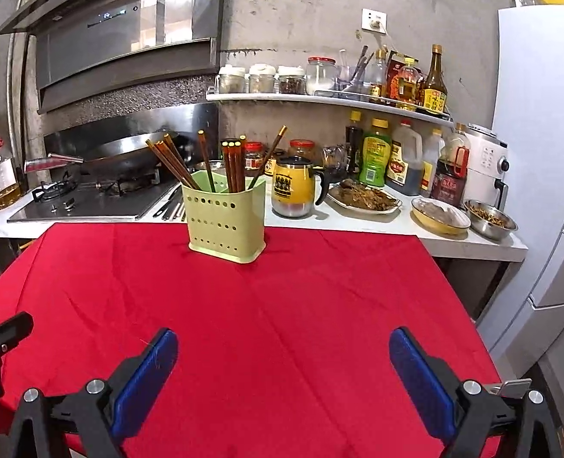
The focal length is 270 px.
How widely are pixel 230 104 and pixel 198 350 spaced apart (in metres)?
0.81

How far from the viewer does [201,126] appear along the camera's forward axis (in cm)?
88.2

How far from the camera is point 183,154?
93.0cm

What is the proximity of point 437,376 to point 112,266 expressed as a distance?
0.52 meters

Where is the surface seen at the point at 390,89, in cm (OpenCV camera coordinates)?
(35.1, -46.6, 73.3)

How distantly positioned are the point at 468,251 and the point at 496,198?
1.043ft

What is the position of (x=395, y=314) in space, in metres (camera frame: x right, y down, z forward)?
(0.172, 0.126, 0.362)

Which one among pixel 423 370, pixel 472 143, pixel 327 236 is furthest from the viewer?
pixel 472 143

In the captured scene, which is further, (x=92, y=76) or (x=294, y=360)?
(x=92, y=76)

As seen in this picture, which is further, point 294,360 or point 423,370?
point 294,360

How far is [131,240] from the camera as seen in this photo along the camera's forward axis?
1.664 ft

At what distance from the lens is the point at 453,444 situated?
39 millimetres

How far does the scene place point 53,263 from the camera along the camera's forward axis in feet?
1.37

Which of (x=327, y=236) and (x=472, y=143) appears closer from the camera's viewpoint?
(x=327, y=236)

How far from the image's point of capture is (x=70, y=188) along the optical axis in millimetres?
790

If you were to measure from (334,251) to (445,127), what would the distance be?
27.22 inches

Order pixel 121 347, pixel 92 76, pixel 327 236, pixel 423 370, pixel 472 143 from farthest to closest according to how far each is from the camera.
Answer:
pixel 92 76, pixel 472 143, pixel 327 236, pixel 121 347, pixel 423 370

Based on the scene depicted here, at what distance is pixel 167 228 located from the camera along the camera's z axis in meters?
0.56

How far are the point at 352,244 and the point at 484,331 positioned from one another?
2.598 ft

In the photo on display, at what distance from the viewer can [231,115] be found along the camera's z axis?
2.854 feet

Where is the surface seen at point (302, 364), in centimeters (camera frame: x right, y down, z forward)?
(2.5, 16.0, 28.6)

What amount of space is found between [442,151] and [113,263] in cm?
94.7

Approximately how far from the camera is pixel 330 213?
2.206 feet
